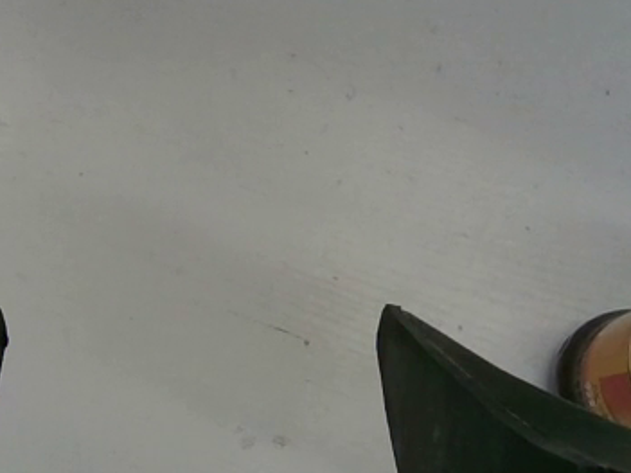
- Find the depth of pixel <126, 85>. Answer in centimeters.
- I'd estimate 38.7 cm.
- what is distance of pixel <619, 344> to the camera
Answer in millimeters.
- It's roughly 257 mm from the lens.
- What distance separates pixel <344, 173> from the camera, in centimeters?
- It's about 36.7 cm away.
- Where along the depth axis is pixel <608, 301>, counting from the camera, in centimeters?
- 34.4 cm.
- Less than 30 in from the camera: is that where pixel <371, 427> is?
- yes
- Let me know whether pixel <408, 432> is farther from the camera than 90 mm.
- yes
